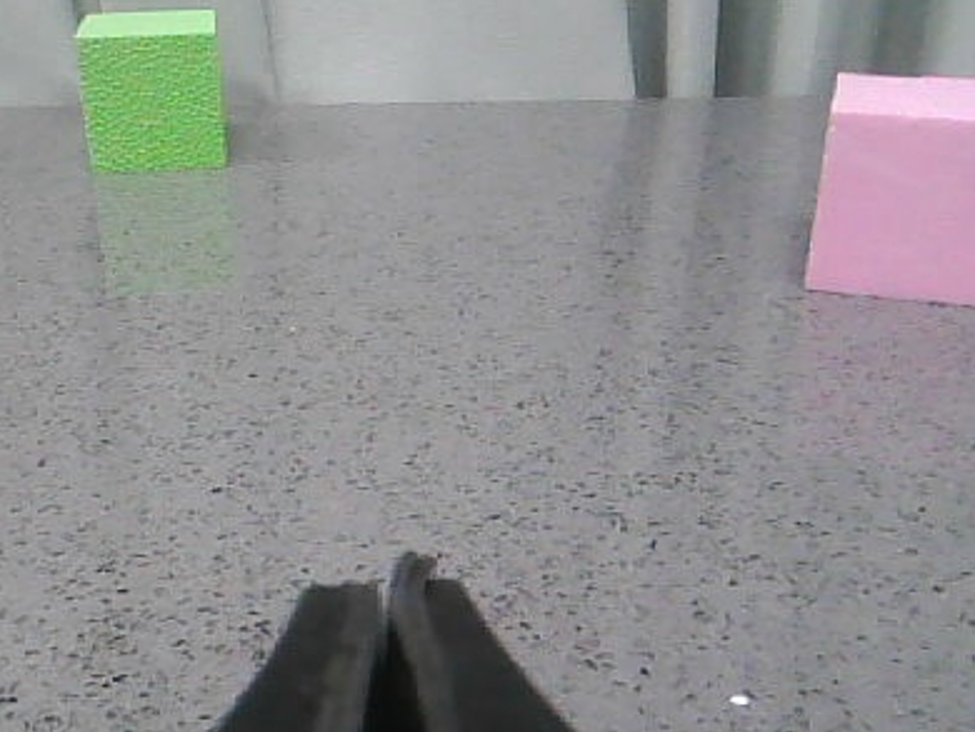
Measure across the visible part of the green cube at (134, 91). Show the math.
Real size ≈ 6.0 cm
Endpoints: (84, 96), (221, 85)
Apparent size = √((221 − 84)² + (96 − 85)²) = 137 px
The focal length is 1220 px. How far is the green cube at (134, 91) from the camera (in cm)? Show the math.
Depth = focal length × real size / apparent size = 1220 × 6.0 / 137 = 53.4 cm
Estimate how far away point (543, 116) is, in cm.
63.8
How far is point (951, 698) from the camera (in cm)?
22.7
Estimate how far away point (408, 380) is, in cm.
35.3
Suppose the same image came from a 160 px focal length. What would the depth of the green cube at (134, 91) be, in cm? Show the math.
Depth = focal length × real size / apparent size = 160 × 6.0 / 137 = 7.0 cm
